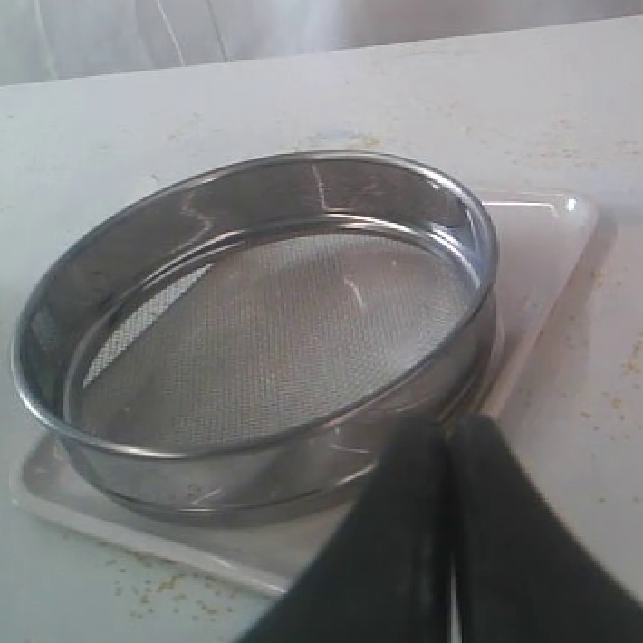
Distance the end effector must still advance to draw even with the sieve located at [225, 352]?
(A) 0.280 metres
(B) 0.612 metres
A
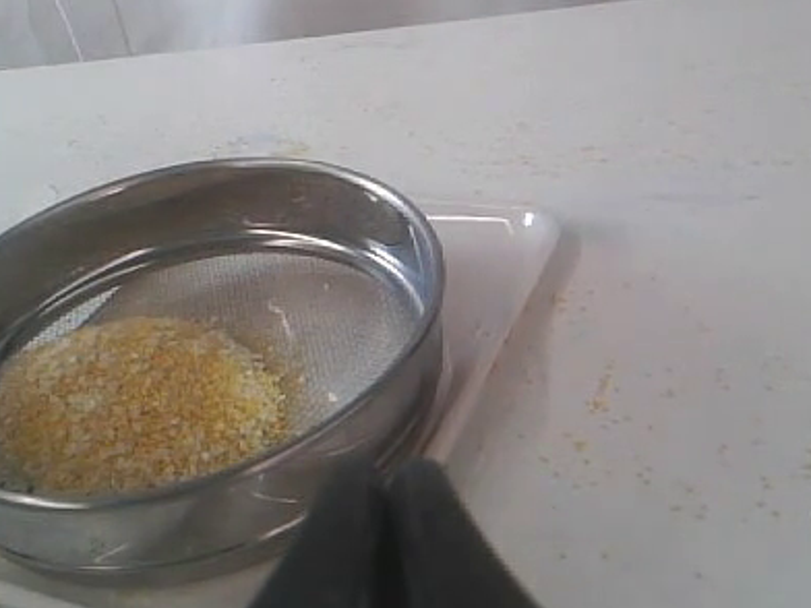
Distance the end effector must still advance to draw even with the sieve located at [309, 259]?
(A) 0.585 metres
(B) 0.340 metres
B
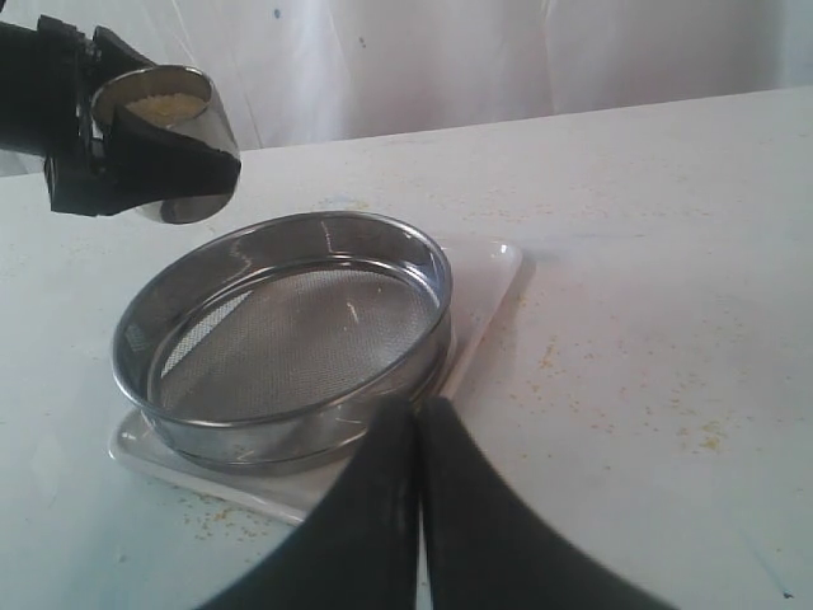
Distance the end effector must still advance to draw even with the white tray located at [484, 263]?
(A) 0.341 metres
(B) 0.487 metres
A
